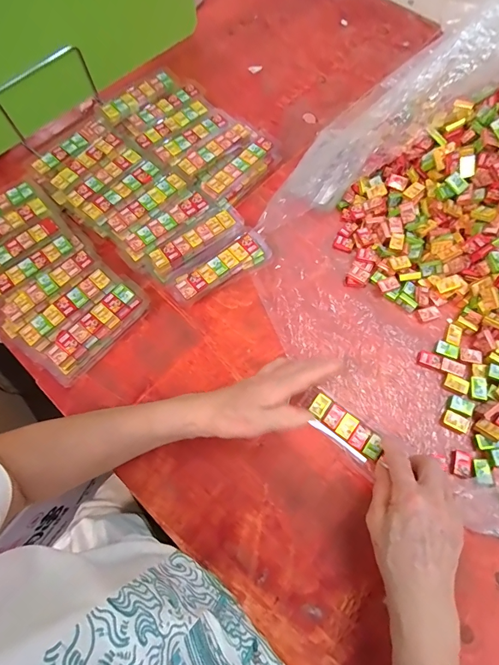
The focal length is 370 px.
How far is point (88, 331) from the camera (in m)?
0.434
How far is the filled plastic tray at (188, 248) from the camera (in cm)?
49.7
